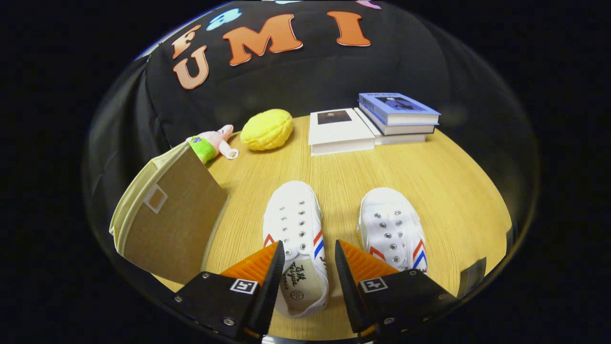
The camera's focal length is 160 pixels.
Along the camera's viewing axis, the plush toy at (x=210, y=143) is 0.445 meters out.
When the book covers at (x=396, y=106) and the point at (x=387, y=273) are compared by camera distance, the farther is the book covers at (x=396, y=106).
Of the point at (x=318, y=163) and the point at (x=299, y=75), the shallower in depth is the point at (x=318, y=163).
The point at (x=198, y=273) lies at roughly 0.165 meters from the camera.
